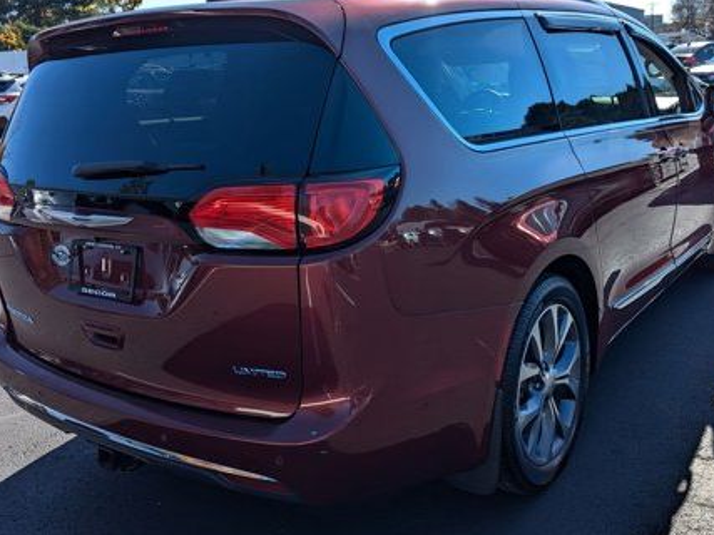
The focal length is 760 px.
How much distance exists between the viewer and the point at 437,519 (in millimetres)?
2797

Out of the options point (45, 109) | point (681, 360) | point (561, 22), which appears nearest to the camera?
point (45, 109)

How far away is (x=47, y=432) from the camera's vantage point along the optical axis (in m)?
3.59

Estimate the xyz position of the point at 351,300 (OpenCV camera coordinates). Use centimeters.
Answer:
(-1, 9, 203)

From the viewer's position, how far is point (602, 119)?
3.32 meters

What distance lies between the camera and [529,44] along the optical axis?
9.79 ft

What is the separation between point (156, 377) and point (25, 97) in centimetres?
126

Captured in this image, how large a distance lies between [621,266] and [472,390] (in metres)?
1.31

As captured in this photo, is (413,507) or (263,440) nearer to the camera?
(263,440)

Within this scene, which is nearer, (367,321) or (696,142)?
(367,321)

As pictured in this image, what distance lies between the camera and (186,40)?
2359 mm

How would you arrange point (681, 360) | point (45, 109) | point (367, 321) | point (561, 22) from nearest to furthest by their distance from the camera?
point (367, 321) < point (45, 109) < point (561, 22) < point (681, 360)

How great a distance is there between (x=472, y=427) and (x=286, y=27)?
4.44 feet

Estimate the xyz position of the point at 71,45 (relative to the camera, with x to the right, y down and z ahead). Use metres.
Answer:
(-1.01, -0.79, 2.69)

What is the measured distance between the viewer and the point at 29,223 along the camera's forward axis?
257cm

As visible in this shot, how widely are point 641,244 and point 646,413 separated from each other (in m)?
0.79

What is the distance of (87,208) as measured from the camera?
7.62ft

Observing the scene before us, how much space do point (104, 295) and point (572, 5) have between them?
247 cm

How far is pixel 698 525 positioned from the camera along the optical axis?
104 inches

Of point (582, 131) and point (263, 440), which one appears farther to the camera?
point (582, 131)

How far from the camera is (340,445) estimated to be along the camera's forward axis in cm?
209

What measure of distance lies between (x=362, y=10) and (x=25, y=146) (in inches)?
50.9

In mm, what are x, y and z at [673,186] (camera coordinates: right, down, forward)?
(1683, -431, 3952)
